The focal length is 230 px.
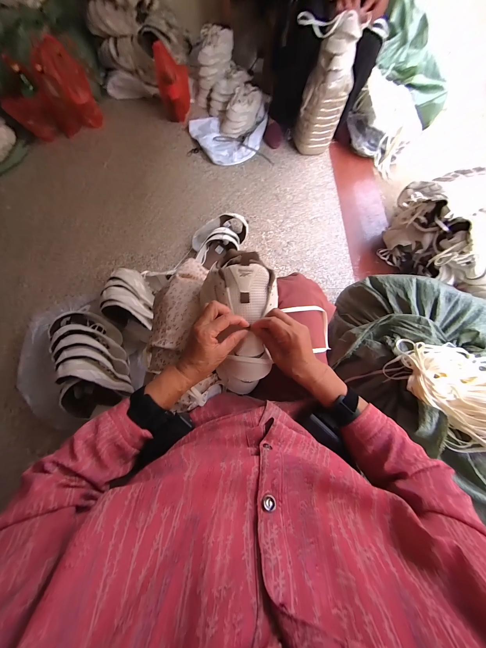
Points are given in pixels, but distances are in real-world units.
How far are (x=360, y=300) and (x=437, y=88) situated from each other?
1.449m

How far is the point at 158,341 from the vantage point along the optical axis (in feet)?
1.353

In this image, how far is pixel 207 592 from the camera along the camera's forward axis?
0.145 metres

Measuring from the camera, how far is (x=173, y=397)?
331mm

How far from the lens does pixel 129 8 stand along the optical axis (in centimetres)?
108.7

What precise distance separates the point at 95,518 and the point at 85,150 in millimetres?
1580

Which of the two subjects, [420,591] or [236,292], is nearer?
[420,591]

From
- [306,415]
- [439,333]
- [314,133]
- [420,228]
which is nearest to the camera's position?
[306,415]

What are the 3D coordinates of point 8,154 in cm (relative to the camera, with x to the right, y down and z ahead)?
(-108.8, -78.4, 104.8)

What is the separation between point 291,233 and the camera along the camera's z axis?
1036 mm

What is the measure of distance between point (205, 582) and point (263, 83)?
192.6cm

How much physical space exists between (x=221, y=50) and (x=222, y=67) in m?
0.057

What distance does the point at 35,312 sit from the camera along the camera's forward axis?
820 millimetres

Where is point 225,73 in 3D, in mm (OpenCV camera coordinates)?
(-93, -1306, 1177)

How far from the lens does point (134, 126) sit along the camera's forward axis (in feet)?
4.041

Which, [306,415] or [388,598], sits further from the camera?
[306,415]

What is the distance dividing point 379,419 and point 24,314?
1.113 metres

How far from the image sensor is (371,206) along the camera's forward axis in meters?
1.123

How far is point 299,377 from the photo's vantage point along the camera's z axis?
34.7 cm

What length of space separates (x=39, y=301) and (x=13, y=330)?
0.129 m

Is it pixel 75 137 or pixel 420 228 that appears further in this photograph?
pixel 75 137

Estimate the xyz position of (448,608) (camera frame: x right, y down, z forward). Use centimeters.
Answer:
(14.5, 20.1, 15.9)

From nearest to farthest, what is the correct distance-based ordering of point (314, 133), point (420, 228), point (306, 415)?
1. point (306, 415)
2. point (420, 228)
3. point (314, 133)
